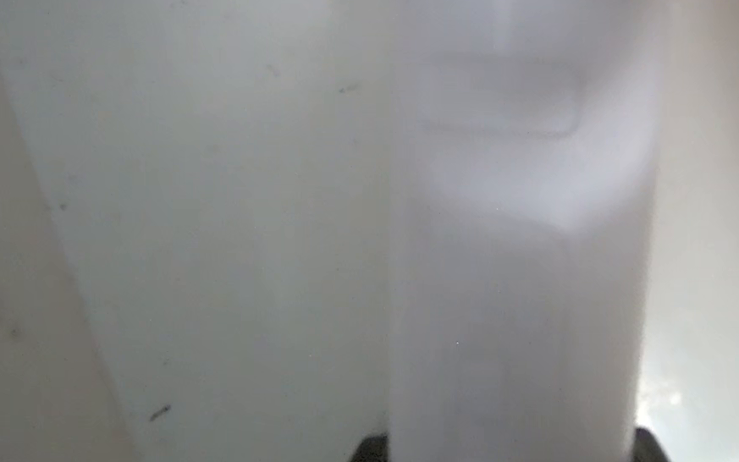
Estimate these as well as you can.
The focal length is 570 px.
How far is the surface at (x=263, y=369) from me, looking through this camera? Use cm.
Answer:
11.2
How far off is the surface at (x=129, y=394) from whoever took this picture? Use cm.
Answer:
11.6
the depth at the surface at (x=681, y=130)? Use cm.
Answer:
8.9
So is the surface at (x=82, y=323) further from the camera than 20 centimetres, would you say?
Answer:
no
